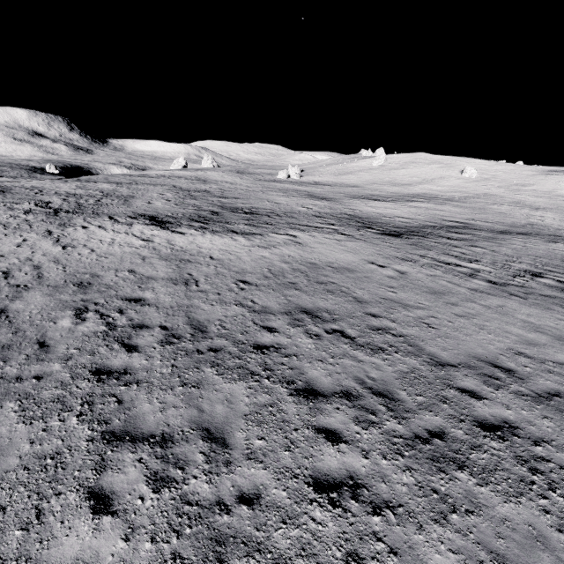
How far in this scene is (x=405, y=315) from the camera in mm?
10891

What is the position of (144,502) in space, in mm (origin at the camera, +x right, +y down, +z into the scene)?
(-2187, 3523, 4500)

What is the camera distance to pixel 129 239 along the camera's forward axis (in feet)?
58.6

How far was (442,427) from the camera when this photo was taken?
6.21 meters

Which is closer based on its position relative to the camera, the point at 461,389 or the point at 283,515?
the point at 283,515

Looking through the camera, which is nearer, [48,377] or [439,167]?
[48,377]

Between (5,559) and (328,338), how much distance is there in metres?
7.67

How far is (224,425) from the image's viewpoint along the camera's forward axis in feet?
19.4

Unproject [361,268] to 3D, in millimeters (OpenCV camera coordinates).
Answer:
(4441, -761, 15703)

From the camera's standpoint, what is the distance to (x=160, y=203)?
104 feet

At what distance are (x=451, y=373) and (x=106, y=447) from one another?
335 inches

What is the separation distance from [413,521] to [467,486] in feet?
4.49

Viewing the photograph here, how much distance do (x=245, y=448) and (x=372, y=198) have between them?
156 ft

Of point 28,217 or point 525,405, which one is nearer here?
point 525,405

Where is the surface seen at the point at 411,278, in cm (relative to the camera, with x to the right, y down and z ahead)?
(683, -21, 1481)

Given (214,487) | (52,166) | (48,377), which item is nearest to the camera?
(214,487)

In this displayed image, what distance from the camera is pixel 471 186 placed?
6000cm

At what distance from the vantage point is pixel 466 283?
14625mm

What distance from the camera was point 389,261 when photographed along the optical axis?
56.6 feet

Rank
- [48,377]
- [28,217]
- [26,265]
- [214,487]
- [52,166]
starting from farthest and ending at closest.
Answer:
[52,166]
[28,217]
[26,265]
[48,377]
[214,487]

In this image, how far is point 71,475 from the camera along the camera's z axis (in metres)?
4.80

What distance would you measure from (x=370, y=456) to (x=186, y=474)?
344cm

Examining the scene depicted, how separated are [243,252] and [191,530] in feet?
45.6
